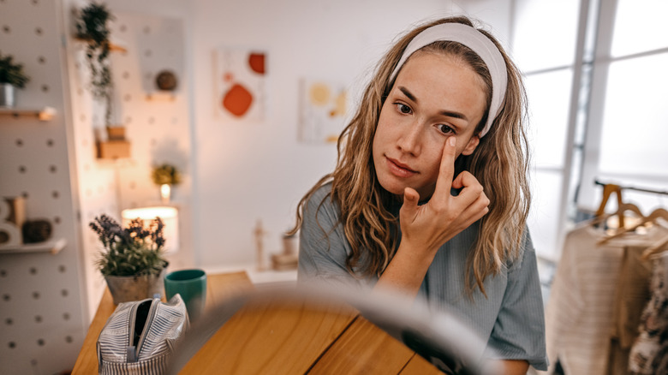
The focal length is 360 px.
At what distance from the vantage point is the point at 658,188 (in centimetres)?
182

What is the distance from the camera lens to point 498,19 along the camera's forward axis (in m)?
2.87

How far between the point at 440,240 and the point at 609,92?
2.34 m

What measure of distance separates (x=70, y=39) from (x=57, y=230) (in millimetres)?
803

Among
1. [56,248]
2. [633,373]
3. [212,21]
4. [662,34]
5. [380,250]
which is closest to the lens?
[380,250]

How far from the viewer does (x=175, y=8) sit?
2.46 metres

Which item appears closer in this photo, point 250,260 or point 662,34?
point 662,34

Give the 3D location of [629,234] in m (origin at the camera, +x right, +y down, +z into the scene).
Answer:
(1.05, 0.17, 1.27)

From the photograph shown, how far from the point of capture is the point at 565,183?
235 centimetres

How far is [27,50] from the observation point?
1.36 metres

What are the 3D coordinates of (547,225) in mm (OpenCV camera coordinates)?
(1503, 268, 2527)

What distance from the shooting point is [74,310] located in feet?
4.93

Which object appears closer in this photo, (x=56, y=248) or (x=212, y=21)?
(x=56, y=248)

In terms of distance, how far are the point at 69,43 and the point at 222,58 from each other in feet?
3.98

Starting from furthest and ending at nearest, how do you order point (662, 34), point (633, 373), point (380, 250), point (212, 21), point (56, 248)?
point (212, 21) > point (662, 34) > point (56, 248) > point (633, 373) > point (380, 250)

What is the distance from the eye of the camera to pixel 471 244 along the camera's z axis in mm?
549

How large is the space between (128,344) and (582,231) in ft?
4.96

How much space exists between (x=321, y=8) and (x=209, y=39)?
0.88m

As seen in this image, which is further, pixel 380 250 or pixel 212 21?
pixel 212 21

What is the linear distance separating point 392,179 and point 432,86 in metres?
0.12

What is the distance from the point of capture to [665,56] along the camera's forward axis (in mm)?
1800

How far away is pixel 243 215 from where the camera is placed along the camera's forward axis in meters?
2.82

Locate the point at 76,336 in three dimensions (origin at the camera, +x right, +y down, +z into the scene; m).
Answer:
(-1.05, 0.61, 1.46)
